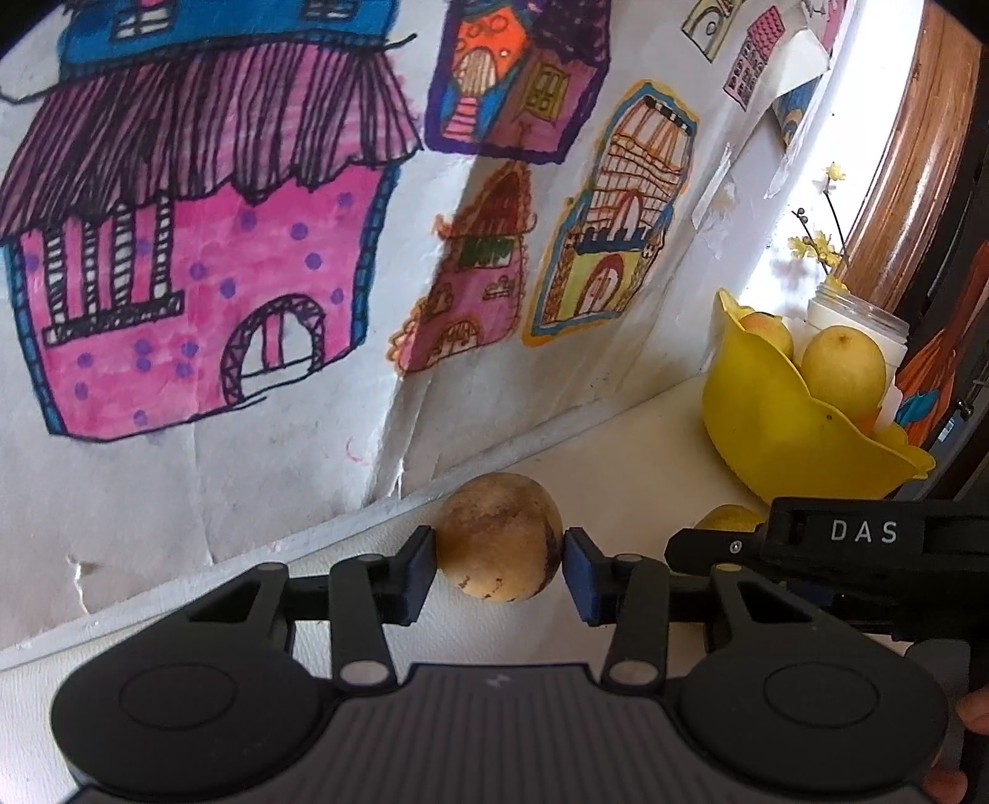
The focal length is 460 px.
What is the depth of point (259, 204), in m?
0.064
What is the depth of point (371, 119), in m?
0.066
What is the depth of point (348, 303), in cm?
9.0
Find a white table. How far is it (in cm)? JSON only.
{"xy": [618, 457], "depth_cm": 26.5}
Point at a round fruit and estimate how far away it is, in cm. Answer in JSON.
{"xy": [499, 535], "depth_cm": 13.7}
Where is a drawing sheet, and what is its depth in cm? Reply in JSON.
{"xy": [246, 247], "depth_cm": 6.7}
